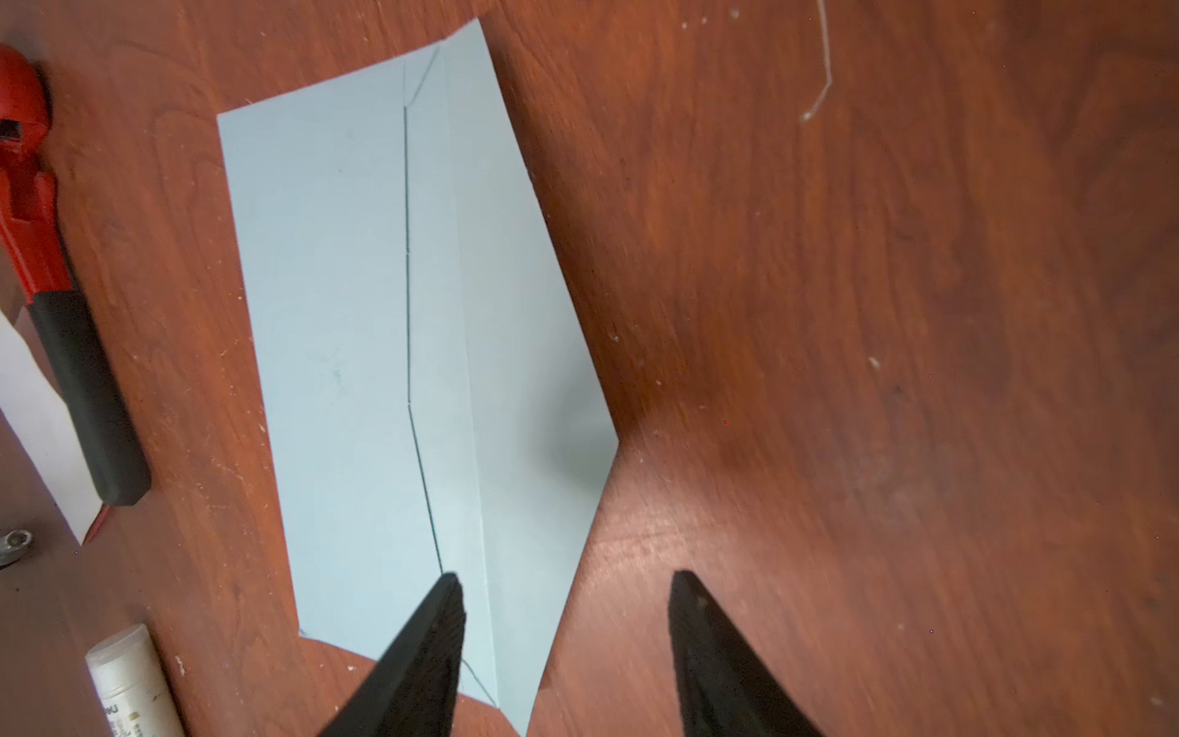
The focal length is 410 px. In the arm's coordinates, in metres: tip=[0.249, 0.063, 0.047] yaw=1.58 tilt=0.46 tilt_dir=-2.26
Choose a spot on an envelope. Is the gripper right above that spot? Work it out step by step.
Envelope: at (395, 350)
Where the gripper would land: (608, 501)
Error right in the picture ≈ -0.083 m
Error up in the picture ≈ 0.042 m
Picture right, in the arm's axes = (cos(yaw), sin(yaw)) = (cos(1.58), sin(1.58)) = (-0.009, 1.000)
Picture up, in the arm's axes = (-sin(yaw), cos(yaw)) = (-1.000, -0.009)
Move = error right × picture right + error up × picture up = -0.083 × (-0.009, 1.000) + 0.042 × (-1.000, -0.009) = (-0.041, -0.083) m
New position = tip + move = (0.249, 0.063) + (-0.041, -0.083) = (0.208, -0.020) m
Length of the move = √((-0.041)² + (-0.083)²) = 0.093 m
Lined up (within 0.02 m)? 0.093 ≥ 0.02, so no
